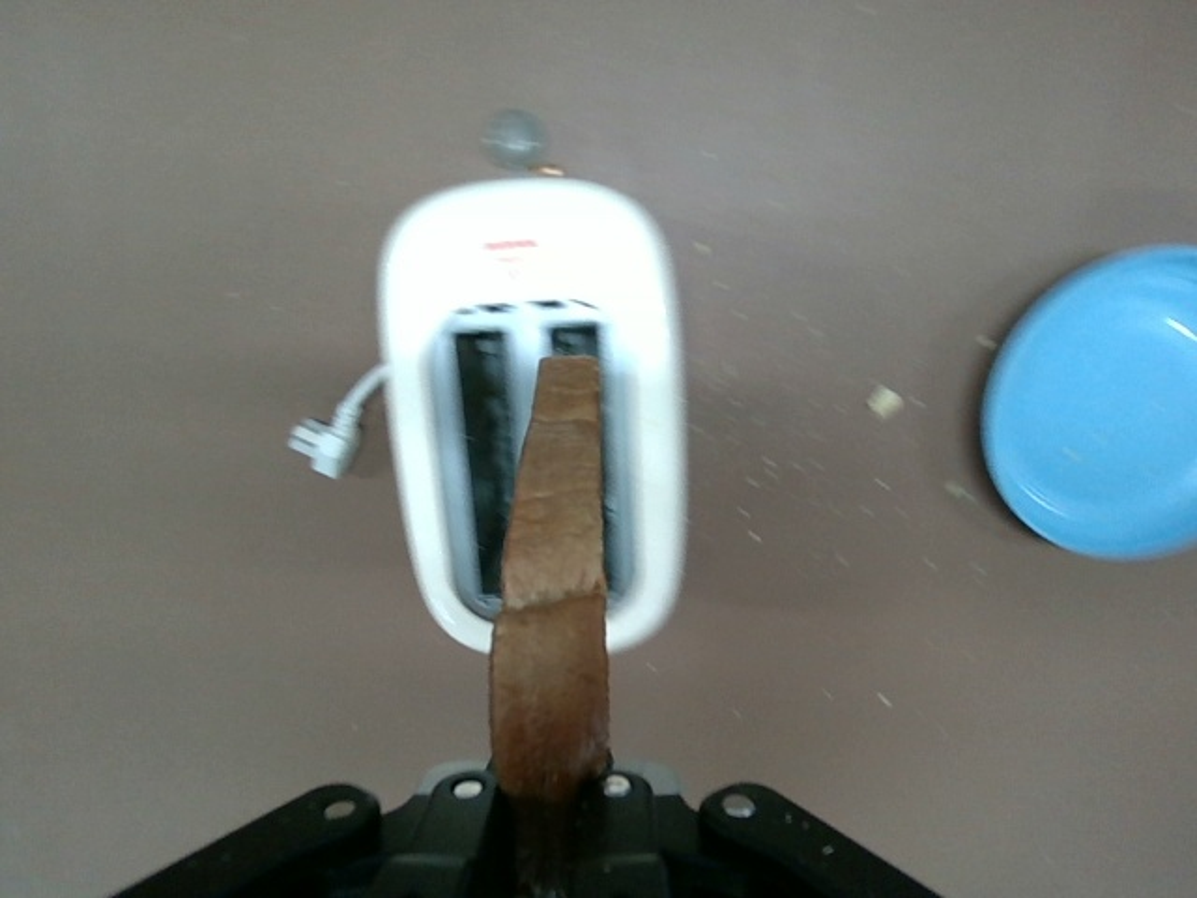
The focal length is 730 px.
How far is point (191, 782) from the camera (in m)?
0.56
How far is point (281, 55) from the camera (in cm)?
42.5
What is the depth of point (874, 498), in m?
0.49
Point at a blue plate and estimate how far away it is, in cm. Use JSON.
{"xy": [1091, 393], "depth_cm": 46.4}
